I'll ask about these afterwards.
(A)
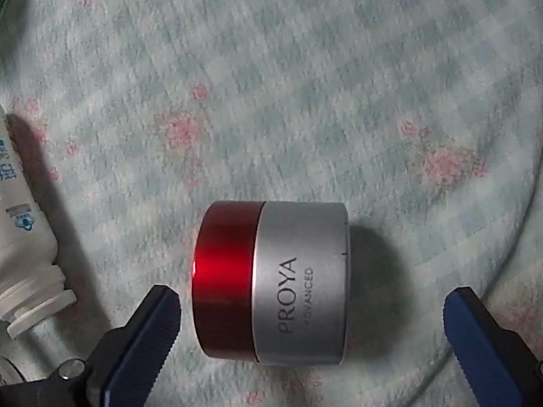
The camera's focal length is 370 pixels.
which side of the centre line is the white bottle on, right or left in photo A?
left
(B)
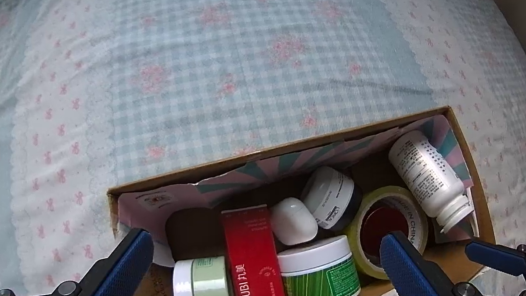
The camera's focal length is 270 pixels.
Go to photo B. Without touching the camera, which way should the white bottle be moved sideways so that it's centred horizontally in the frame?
left
